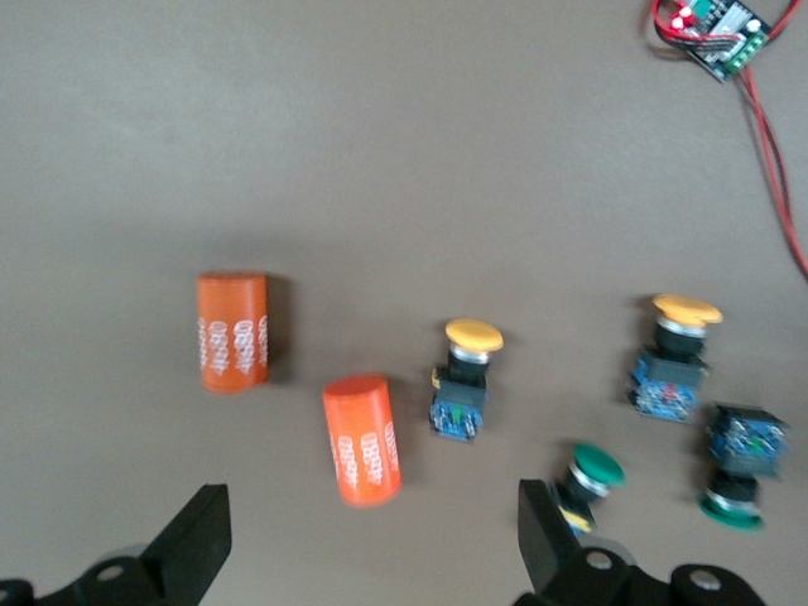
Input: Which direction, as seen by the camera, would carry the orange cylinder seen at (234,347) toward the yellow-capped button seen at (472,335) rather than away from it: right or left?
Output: right
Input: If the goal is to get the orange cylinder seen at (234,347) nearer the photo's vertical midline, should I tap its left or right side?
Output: left
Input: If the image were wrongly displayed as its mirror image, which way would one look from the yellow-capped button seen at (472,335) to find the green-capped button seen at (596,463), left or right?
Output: left
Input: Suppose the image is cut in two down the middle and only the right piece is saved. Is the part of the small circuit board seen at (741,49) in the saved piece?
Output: yes
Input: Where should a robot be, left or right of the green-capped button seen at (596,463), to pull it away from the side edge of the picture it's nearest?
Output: left
